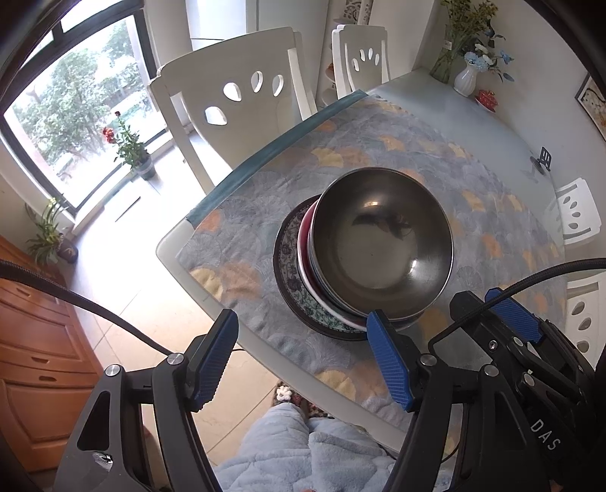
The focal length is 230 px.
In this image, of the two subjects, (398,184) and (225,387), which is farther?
(225,387)

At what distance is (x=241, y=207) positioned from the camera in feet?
0.981

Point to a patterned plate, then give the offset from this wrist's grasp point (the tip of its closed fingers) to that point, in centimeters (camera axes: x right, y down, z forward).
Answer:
(292, 273), offset (-0.8, -1.3, 11.8)

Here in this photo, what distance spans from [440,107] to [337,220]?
2.220 feet

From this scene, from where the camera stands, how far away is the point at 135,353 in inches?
33.12

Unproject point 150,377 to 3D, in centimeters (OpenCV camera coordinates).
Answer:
(-5.6, 4.6, 6.4)

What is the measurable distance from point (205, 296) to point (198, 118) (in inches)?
12.30

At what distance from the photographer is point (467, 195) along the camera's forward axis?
352 mm

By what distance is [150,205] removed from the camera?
3.814ft

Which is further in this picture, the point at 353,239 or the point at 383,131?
the point at 383,131

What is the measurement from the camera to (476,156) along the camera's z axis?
422mm

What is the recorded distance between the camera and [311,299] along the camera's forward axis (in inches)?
9.57

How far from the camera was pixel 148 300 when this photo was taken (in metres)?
0.956

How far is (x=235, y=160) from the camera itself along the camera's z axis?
1.483 ft

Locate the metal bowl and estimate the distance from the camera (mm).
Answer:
(383, 246), 192 mm

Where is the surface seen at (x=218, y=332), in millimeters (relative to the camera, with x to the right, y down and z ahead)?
(-35, 34, 91)

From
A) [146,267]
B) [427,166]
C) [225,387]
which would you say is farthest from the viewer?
[146,267]

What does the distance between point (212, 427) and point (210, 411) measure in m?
0.082

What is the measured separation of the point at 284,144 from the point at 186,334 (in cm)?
91.2
